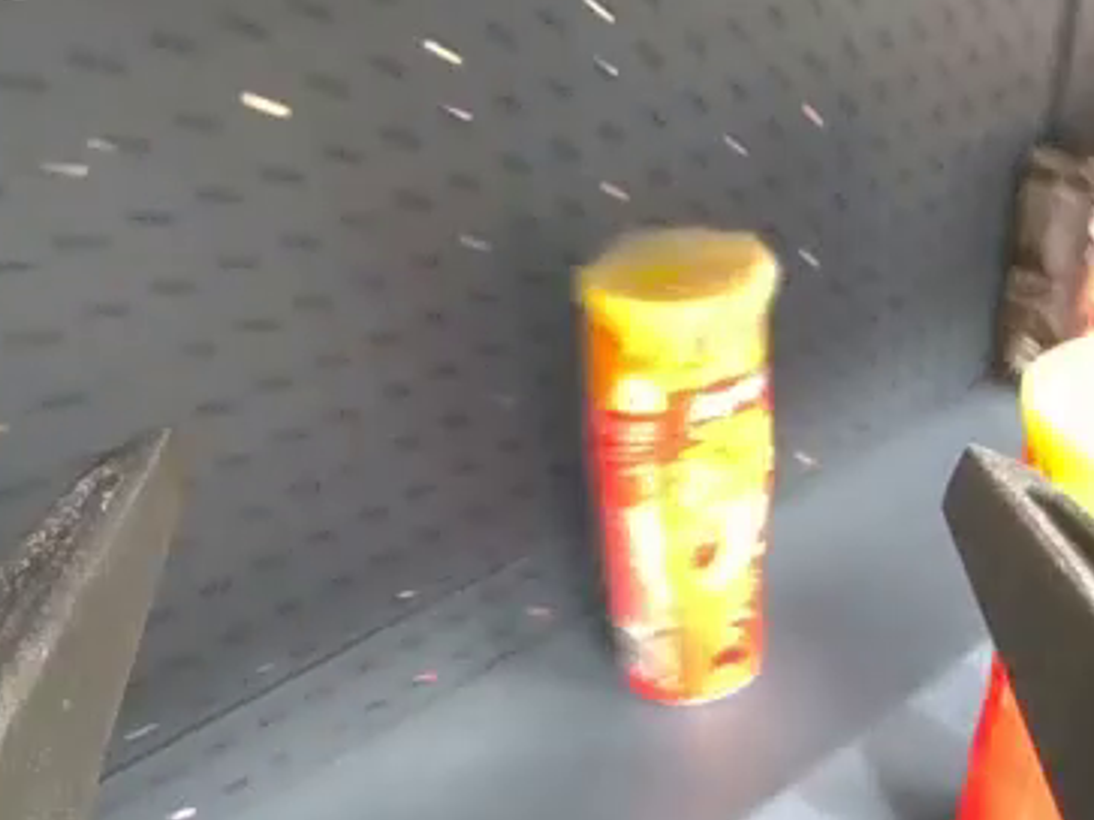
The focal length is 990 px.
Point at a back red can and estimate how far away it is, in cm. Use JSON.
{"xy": [682, 471], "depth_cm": 39.5}
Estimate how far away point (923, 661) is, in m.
0.484
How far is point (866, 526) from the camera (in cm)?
58.0
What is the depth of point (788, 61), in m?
0.459
